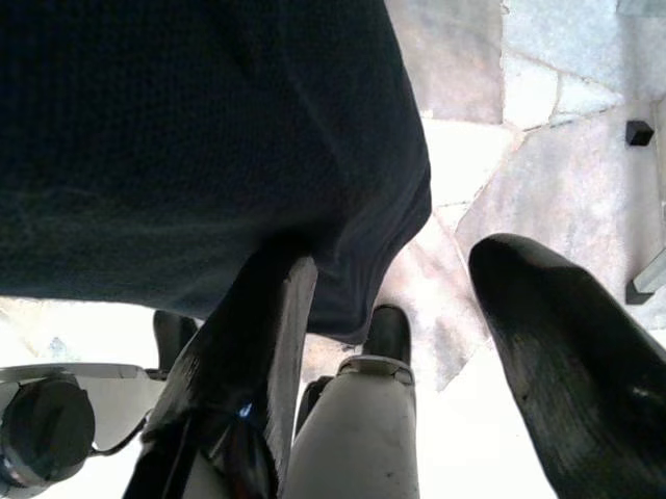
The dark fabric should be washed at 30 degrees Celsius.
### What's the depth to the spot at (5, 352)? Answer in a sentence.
It's 735 millimeters away.

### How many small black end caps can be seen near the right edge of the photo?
There are two small black end caps.

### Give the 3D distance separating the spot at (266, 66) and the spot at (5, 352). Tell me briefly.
Just about 903 millimeters.

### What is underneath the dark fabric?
A stone-patterned floor

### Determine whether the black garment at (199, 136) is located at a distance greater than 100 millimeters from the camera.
No

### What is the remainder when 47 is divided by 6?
The remainder is 5

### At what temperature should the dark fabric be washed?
It should be washed at 30 degrees Celsius.

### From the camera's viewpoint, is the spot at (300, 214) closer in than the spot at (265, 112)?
No

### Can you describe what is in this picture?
A gripper with black fingers is at a large piece of dark fabric above a pale, stone-patterned floor, with part of a metal frame at the right edge.

